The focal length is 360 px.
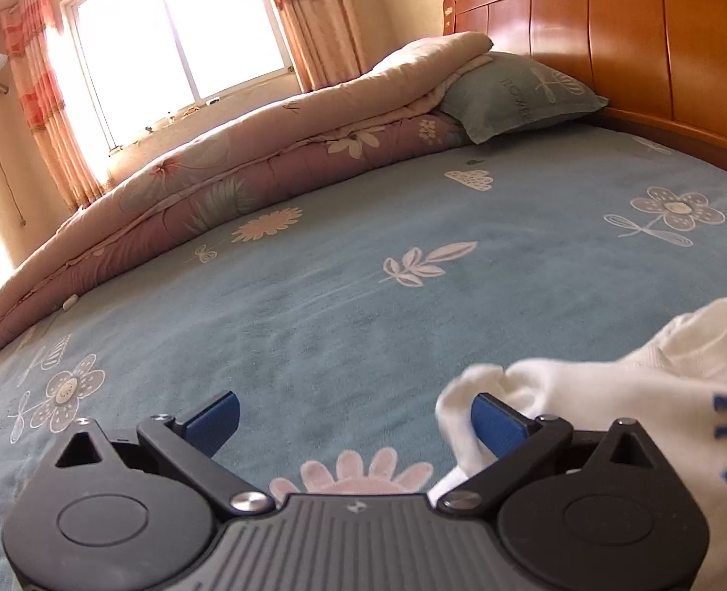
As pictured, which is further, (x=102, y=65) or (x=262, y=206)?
(x=102, y=65)

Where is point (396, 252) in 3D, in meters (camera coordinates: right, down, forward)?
(0.042, -0.054, 0.453)

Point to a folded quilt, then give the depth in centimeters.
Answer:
(262, 152), 77.4 centimeters

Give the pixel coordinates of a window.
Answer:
[181,45]

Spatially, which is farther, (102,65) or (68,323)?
(102,65)

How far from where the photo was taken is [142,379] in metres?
0.369

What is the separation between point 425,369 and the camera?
28.7 cm

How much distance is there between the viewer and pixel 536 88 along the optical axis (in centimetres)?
69.7

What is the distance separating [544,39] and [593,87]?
0.254 metres

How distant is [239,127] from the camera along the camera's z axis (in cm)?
74.2

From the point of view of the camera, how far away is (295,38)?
1.790 meters

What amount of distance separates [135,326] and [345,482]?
453 mm

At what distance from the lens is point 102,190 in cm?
180.2

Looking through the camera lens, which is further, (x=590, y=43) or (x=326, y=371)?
(x=590, y=43)

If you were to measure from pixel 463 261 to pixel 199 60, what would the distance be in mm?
2454

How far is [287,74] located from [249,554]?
2.520 metres

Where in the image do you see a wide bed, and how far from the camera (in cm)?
(340,293), 41.6 cm

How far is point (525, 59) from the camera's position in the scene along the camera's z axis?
754mm

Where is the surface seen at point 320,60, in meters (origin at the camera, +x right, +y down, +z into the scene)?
(-0.261, -1.485, 1.925)

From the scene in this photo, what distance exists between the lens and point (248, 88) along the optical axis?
1993 mm
